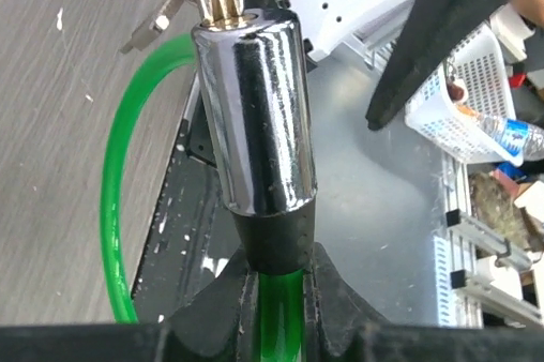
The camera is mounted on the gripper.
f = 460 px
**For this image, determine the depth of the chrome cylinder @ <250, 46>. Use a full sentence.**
Relative to the camera, the chrome cylinder @ <250, 46> sits at a depth of 83 mm.

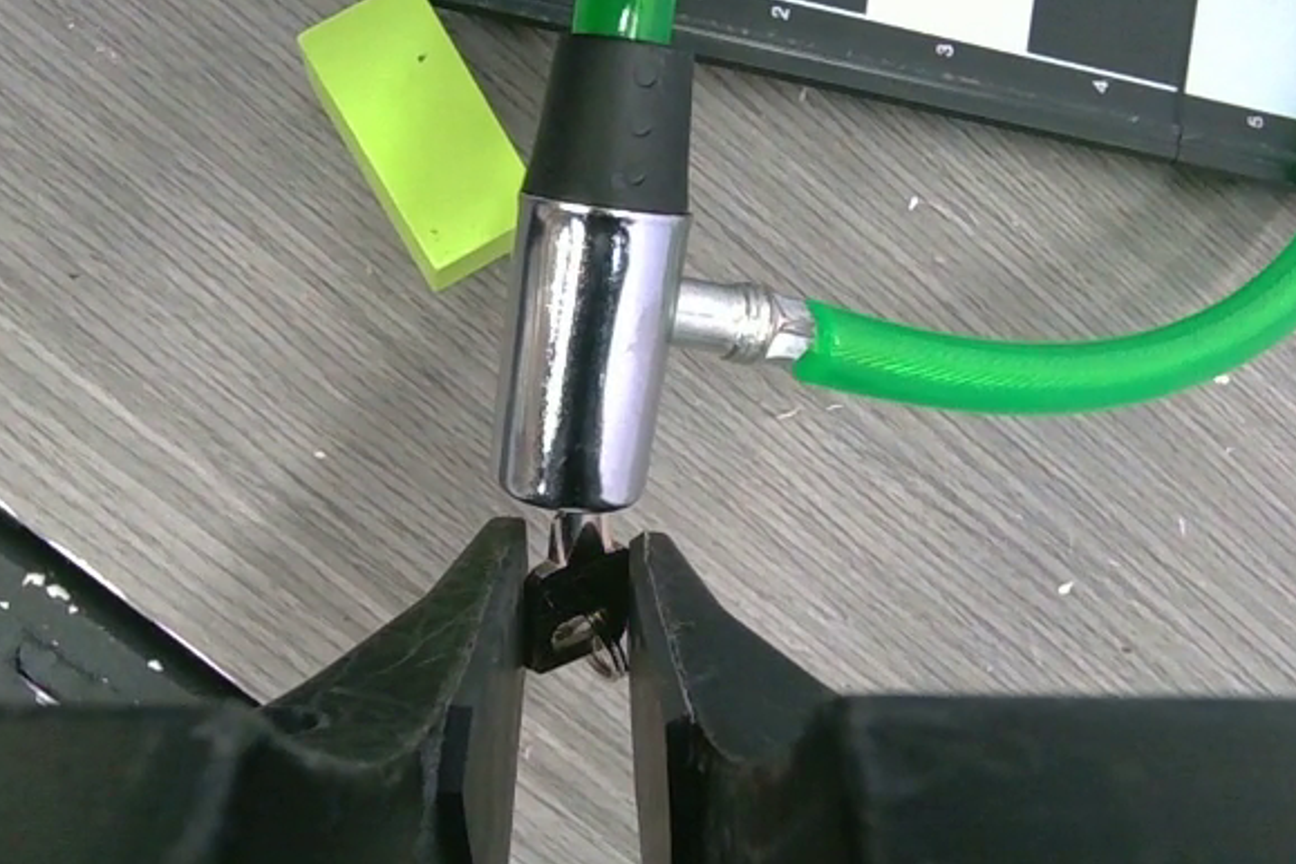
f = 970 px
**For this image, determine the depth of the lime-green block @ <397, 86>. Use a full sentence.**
Relative to the camera, the lime-green block @ <397, 86> sits at a depth of 177 mm.

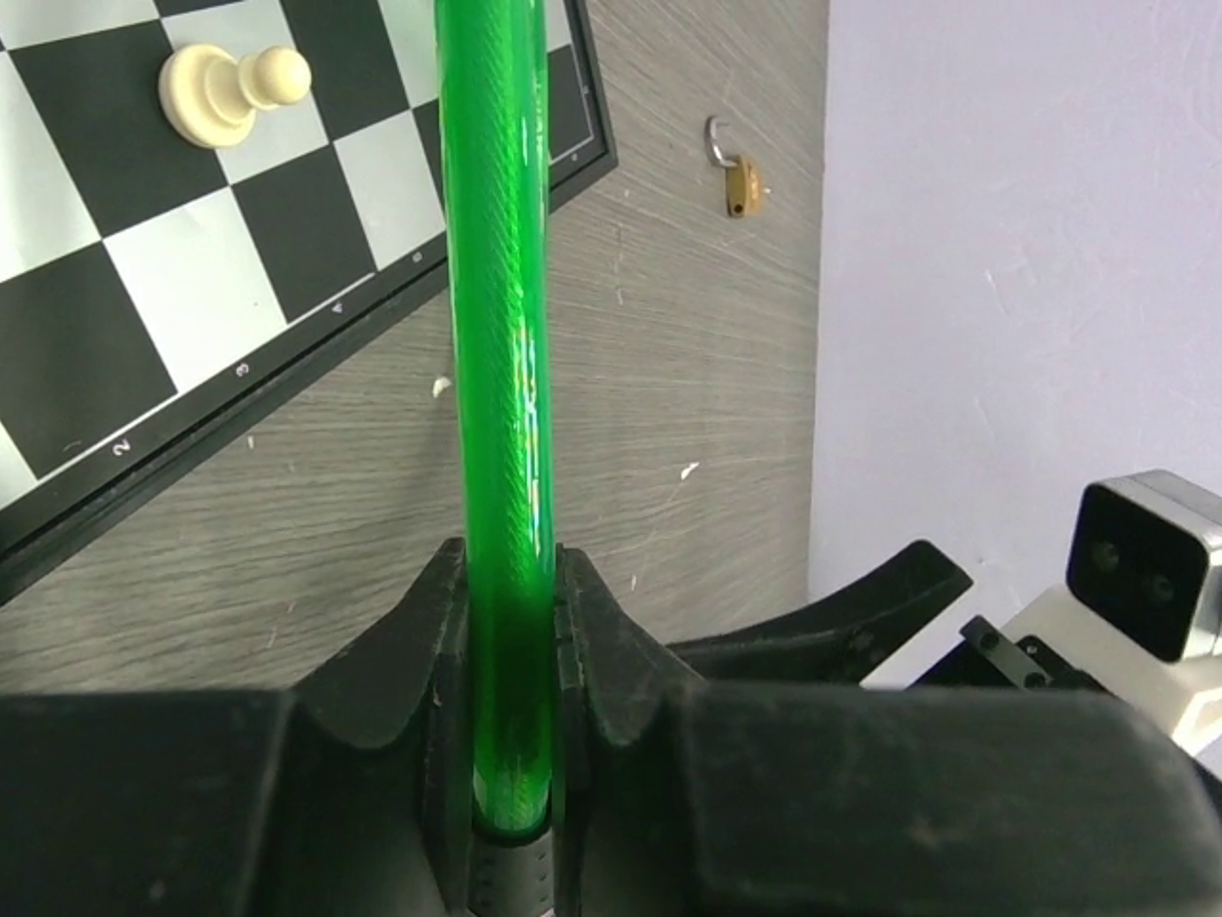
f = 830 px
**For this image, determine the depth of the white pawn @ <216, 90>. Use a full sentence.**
Relative to the camera, the white pawn @ <216, 90> sits at a depth of 171 mm.

